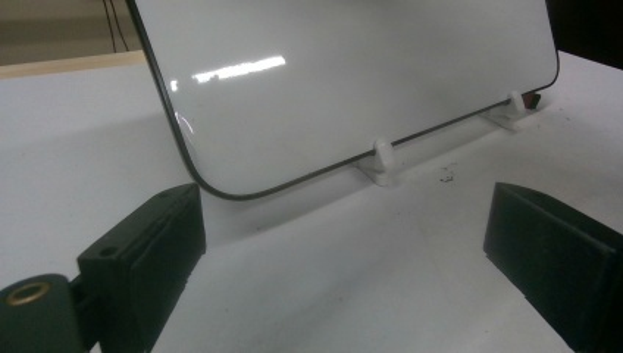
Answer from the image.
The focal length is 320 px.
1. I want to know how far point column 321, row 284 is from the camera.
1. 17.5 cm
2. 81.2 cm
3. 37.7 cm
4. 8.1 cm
1.
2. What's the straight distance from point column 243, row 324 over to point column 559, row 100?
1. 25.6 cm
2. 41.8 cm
2.
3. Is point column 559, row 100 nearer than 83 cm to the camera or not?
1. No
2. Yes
2.
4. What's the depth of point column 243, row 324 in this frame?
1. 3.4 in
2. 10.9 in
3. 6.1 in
3.
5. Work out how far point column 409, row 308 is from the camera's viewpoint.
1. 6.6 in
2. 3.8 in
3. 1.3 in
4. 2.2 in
1.
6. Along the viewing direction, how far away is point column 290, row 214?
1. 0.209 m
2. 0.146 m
1.
